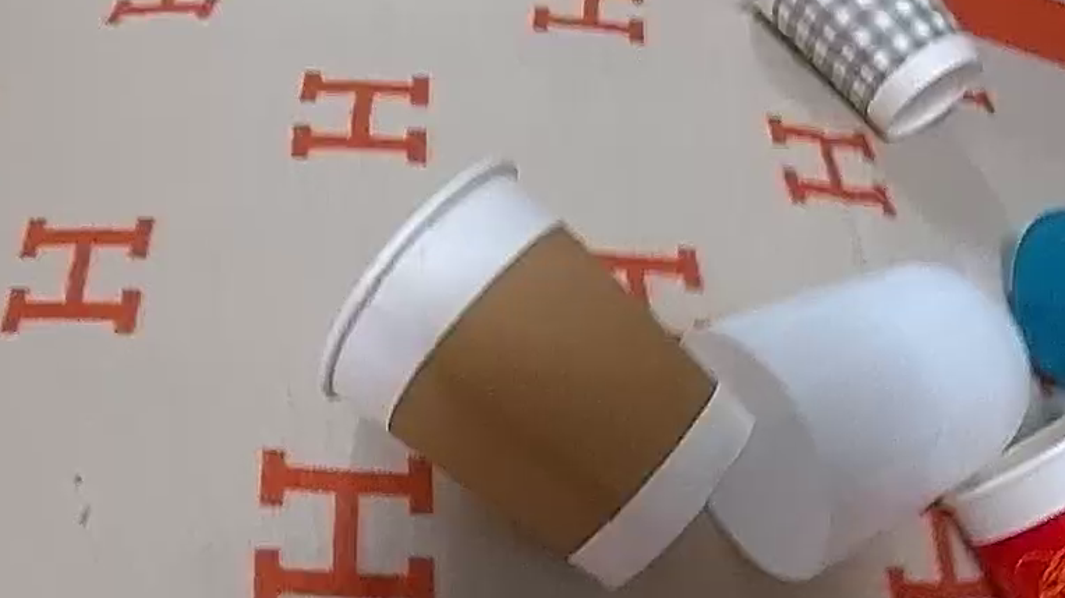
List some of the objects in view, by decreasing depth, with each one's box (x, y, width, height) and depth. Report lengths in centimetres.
- white plastic cup: [686, 263, 347, 318], 18.3 cm
- brown paper cup: [322, 163, 429, 424], 17.2 cm

